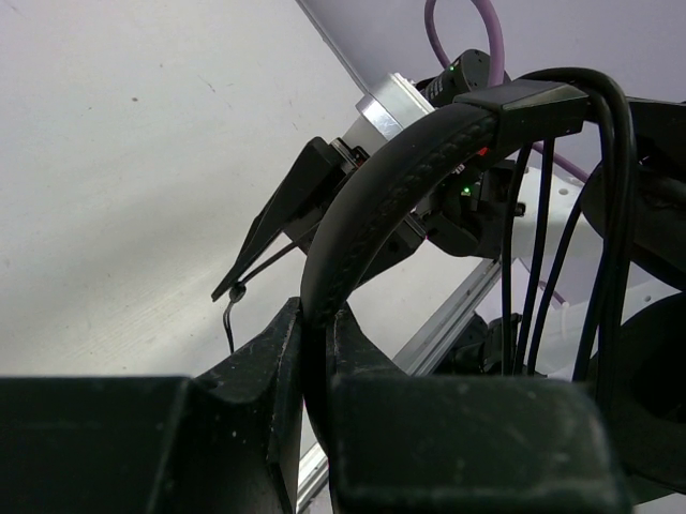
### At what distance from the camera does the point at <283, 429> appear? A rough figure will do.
approx. 8 cm

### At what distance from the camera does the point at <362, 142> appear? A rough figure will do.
approx. 24 cm

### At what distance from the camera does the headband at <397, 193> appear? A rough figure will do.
approx. 10 cm

